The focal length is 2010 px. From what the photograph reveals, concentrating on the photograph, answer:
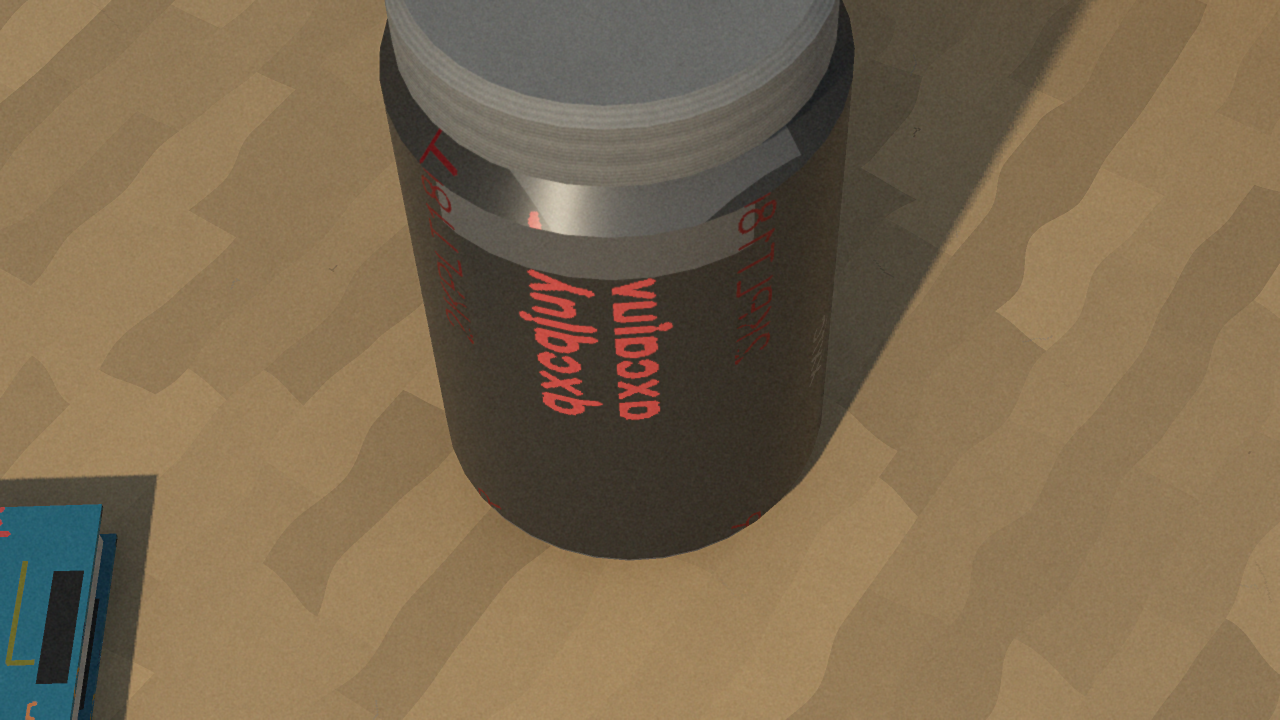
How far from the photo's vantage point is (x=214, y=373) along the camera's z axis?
0.36 metres

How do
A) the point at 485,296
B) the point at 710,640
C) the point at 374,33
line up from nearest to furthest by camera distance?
the point at 485,296 → the point at 710,640 → the point at 374,33

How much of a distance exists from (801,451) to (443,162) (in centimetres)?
9.4

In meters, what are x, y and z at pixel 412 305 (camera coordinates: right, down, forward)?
(-0.041, -0.010, 0.364)

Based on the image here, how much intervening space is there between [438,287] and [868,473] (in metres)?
0.09

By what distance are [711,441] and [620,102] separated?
2.95 inches

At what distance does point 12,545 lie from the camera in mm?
326

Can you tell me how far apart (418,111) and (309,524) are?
3.94 inches

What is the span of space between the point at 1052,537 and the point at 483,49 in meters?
0.14

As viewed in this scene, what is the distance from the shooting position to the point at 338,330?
36.2cm

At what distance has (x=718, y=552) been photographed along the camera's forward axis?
0.33 meters

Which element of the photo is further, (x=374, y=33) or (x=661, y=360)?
(x=374, y=33)

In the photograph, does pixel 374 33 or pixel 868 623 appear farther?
pixel 374 33

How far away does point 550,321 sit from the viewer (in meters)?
0.27

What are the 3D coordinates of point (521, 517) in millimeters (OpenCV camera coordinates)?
(-19, 26, 327)

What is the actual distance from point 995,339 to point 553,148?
0.441 feet

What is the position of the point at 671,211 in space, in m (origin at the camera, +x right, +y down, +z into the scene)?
(0.004, -0.019, 0.255)

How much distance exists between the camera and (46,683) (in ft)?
1.02

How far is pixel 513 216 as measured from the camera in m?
0.26

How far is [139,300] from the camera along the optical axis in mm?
366

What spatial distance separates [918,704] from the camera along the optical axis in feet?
1.04

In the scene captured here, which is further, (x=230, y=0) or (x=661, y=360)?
(x=230, y=0)

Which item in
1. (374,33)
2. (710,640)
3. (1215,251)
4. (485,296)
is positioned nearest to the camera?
(485,296)
